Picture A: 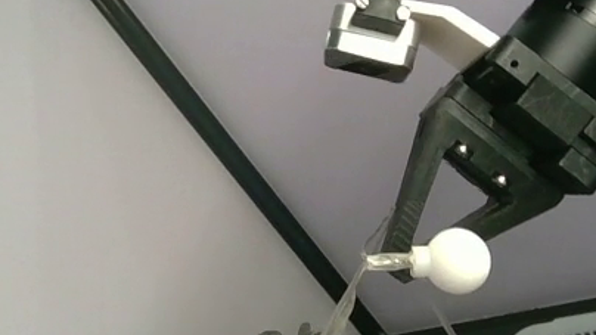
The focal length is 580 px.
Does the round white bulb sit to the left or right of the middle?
right
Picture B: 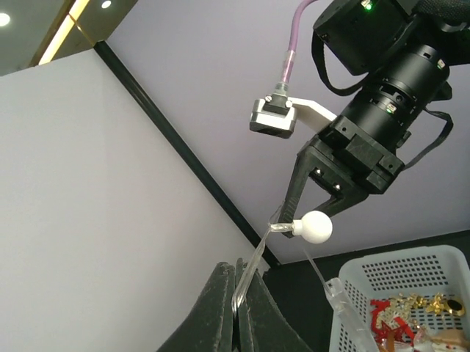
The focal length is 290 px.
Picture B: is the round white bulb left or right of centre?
right
